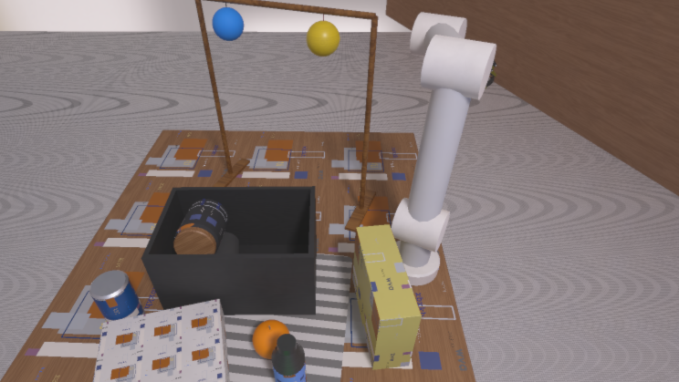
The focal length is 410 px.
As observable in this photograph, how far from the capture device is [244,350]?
749 mm

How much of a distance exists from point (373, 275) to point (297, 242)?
300 mm

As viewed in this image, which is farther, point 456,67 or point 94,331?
point 94,331

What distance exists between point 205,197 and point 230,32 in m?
0.35

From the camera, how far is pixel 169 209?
2.645 feet

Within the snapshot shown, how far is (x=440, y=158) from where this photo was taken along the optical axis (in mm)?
726

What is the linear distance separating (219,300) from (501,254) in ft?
5.76

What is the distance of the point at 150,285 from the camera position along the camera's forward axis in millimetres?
860

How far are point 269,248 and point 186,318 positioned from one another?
10.41 inches

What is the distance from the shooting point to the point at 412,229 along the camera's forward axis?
2.631ft

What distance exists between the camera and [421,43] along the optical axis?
86.9 centimetres

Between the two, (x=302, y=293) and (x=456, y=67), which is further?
(x=302, y=293)

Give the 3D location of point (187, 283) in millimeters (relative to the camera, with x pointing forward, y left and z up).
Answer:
(742, 279, -170)

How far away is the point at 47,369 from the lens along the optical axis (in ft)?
2.33

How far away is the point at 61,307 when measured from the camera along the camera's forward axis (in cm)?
81.1

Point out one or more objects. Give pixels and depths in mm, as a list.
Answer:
- bottle (289,365): 625 mm
- ball (322,38): 792 mm
- box (384,297): 664 mm

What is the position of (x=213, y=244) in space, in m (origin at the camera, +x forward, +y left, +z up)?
(0.766, 0.238, -0.102)
